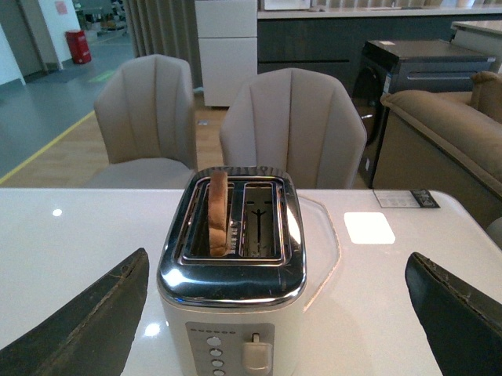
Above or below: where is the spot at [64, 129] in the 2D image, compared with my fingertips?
The spot at [64, 129] appears above the fingertips in the 2D image.
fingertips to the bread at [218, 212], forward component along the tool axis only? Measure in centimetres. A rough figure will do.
Approx. 20 centimetres.
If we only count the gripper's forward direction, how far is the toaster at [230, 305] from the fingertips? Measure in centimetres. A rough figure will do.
Close to 11 centimetres.
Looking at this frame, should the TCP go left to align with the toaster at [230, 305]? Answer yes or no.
Yes
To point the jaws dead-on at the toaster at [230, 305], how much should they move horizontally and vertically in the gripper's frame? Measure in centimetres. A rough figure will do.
Move the gripper 3 centimetres to the left and 15 centimetres down.
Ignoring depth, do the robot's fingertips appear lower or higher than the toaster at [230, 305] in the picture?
In the picture, the robot's fingertips appear higher than the toaster at [230, 305].
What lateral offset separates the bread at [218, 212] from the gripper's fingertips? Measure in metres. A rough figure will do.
Close to 0.04 metres to the left.
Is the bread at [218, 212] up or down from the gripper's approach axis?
For pointing at the bread at [218, 212], the required vertical shift in gripper coordinates is down.
